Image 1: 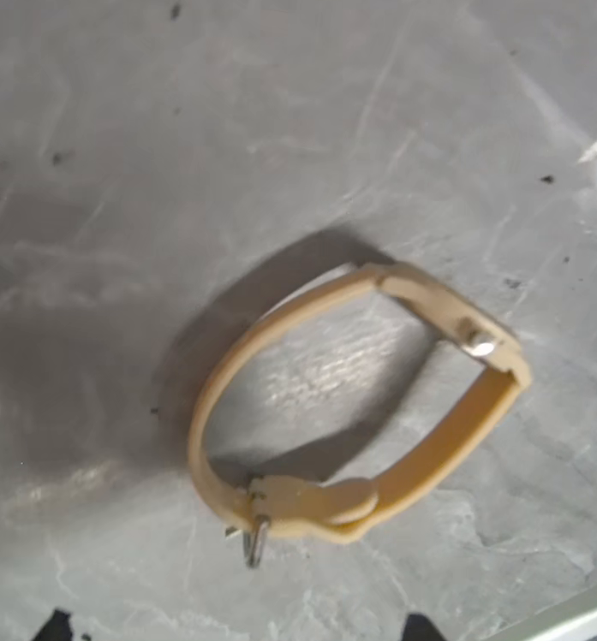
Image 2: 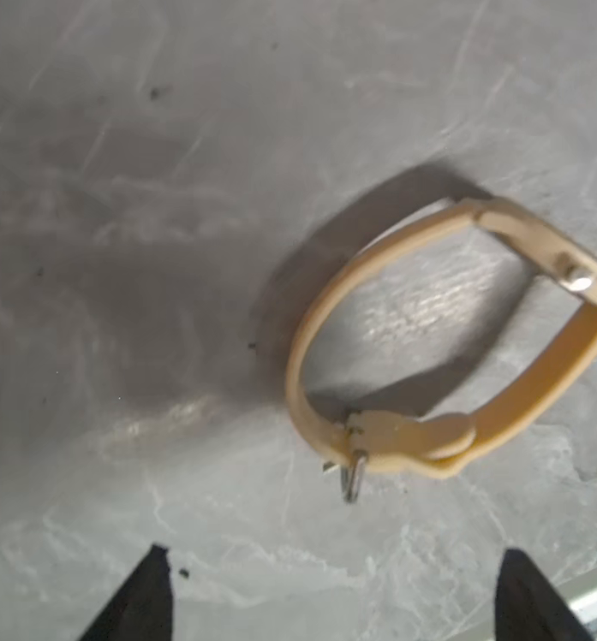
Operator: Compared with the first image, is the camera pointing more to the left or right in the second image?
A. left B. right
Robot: A.
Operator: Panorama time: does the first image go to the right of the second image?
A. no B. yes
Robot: B.
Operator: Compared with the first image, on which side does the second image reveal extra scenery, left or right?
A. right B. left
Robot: B.
